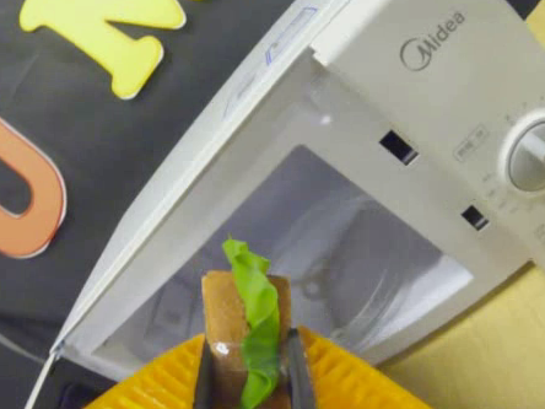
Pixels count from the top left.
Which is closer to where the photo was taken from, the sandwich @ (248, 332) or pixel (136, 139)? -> sandwich @ (248, 332)
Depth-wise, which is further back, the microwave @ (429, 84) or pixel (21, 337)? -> pixel (21, 337)
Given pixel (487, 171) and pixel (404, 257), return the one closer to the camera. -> pixel (487, 171)
